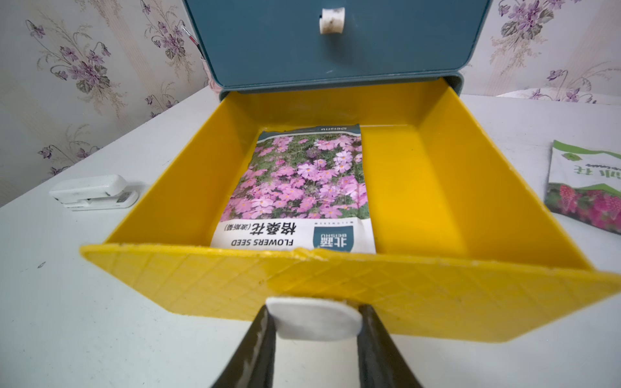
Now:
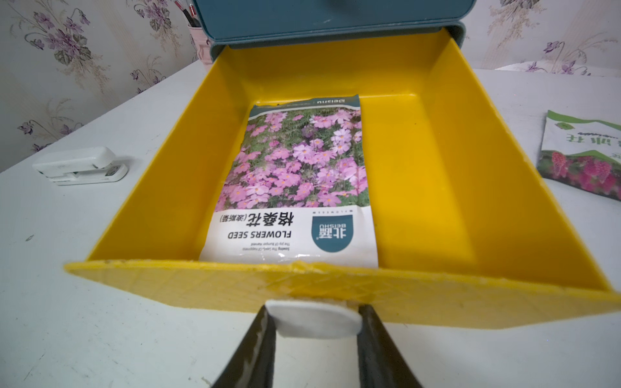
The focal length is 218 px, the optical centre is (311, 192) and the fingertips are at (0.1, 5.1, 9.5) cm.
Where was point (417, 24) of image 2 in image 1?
[416, 74]
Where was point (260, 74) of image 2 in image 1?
[267, 108]
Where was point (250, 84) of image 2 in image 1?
[258, 115]
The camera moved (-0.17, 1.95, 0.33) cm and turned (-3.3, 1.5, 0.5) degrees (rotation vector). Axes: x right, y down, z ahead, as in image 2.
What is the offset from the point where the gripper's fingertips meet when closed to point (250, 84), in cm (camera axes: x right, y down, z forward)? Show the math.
Match in image 1: (258, 115)
Lens distortion: small, but non-square pixels can throw off triangulation
Depth by eye ≈ 21.5 cm
Right of the camera ≈ -6.1 cm
Down from the camera ≈ -9.9 cm
From the fingertips = (right, down, depth) - fingertips = (-6.1, -9.9, 21.5) - (0.1, 5.1, 9.5) = (-6.2, -15.0, 12.0) cm
Would closing now pinch that exact spot? no
